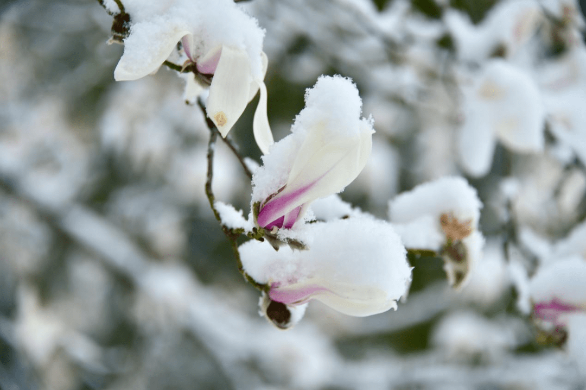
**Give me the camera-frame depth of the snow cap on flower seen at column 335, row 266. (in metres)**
0.357 m

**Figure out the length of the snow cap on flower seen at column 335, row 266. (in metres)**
0.093 m

